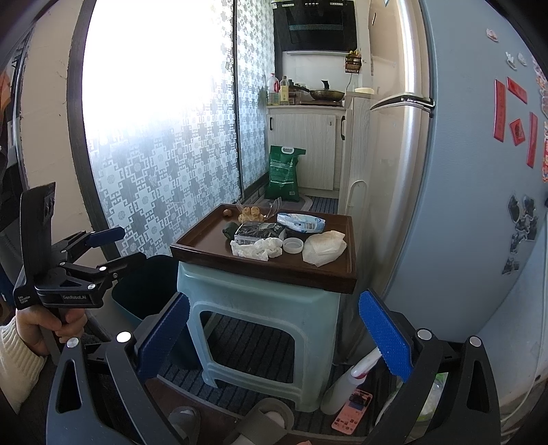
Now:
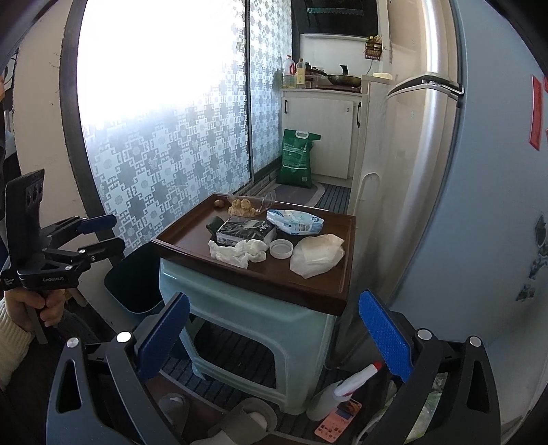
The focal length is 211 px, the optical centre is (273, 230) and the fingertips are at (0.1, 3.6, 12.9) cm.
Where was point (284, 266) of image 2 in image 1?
[298, 259]
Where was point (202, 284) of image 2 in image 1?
[226, 281]
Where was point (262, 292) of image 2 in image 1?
[282, 280]
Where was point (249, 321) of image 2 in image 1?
[271, 309]
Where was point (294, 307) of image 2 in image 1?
[312, 290]
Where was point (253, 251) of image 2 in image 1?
[272, 246]
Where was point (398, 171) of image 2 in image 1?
[382, 178]
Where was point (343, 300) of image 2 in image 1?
[353, 278]
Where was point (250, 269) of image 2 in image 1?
[271, 261]
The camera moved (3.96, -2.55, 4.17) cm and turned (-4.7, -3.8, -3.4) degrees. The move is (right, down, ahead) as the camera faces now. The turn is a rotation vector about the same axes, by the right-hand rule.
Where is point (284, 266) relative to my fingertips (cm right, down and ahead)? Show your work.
In image 1: (298, 259)
Lens distortion: small
Corrected for the turn = (298, 259) rotated by (4.7, 3.8, 3.4) degrees = (311, 244)
Shift in x = 311 - 284 = 27 px
Pixels from centre = 311 - 273 = 38 px
Depth = (focal length * move right - pixels from centre * move ahead) / shift = (211 * 3.96 - 38 * 4.17) / 27 = (835.56 - 158.46) / 27 = 677.1 / 27 = 25.1 cm
Right of the camera = (x - centre x) * depth / focal length = (284 - 273) * 25.1 / 211 = 1.3 cm
Down from the camera = (y - centre y) * depth / focal length = (266 - 230) * 25.1 / 211 = 4.3 cm
Offset = (right, down, depth) - fingertips = (1.3, 4.3, 25.1) - (0.1, 3.6, 12.9) = (1.2, 0.7, 12.2) cm
Is that point where the fingertips would close? no
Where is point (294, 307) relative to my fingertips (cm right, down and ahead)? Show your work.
In image 1: (312, 290)
Lens distortion: small
Corrected for the turn = (312, 290) rotated by (4.7, 3.8, 3.4) degrees = (323, 275)
Shift in y = 275 - 307 = -32 px
Pixels from centre = 275 - 230 = 45 px
Depth = (focal length * move down - pixels from centre * move ahead) / shift = (211 * (-2.55) - 45 * 4.17) / (-32) = (-538.05 - 187.65) / (-32) = -725.7 / (-32) = 22.7 cm
Right of the camera ≈ 2.4 cm
Down from the camera ≈ 8.7 cm
Offset = (right, down, depth) - fingertips = (2.4, 8.7, 22.7) - (0.1, 3.6, 12.9) = (2.3, 5.1, 9.8) cm
Is that point where the fingertips would close? no
